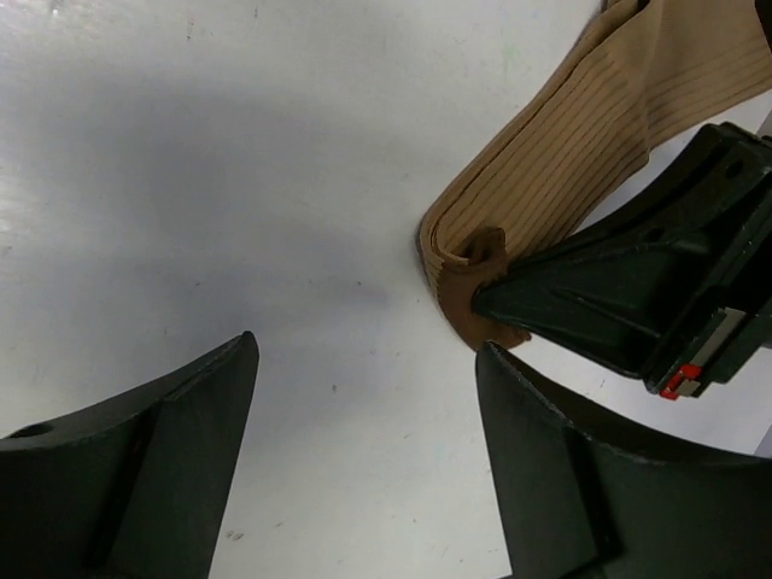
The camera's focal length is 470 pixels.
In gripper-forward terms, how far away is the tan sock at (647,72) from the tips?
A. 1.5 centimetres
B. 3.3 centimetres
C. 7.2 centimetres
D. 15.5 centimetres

D

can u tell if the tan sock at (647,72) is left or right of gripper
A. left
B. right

B

